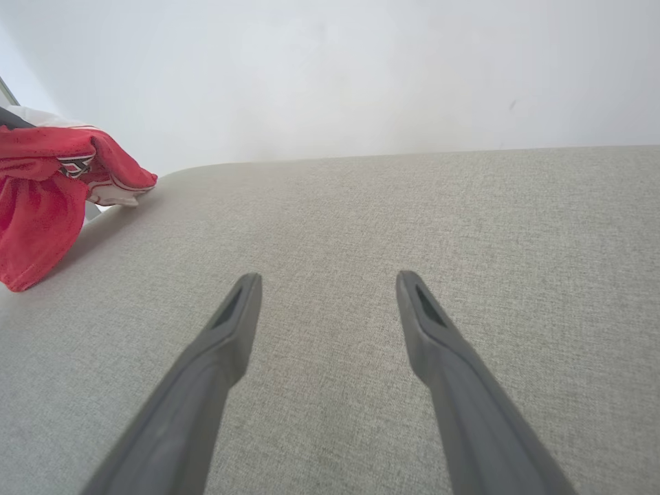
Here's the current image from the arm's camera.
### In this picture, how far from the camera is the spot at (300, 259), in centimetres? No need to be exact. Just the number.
26

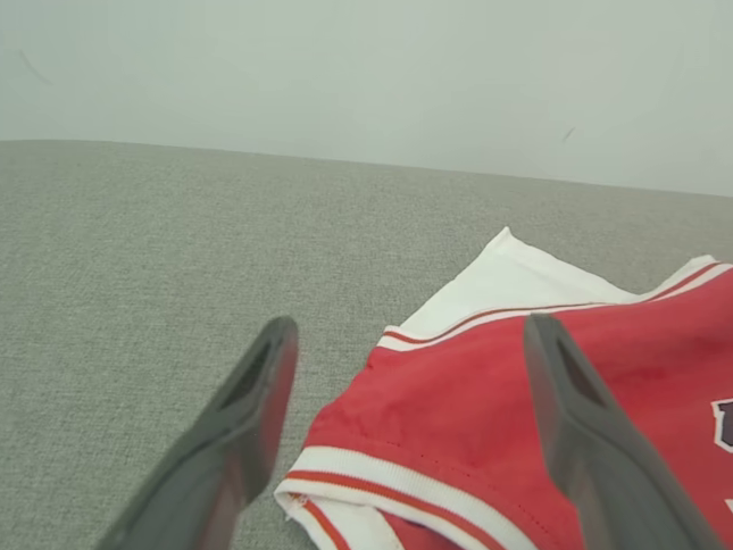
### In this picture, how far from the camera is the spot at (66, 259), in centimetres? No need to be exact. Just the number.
30

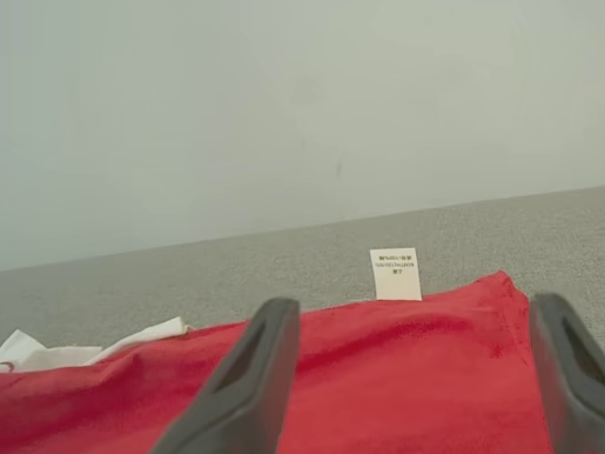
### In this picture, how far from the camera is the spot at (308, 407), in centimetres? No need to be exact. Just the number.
24

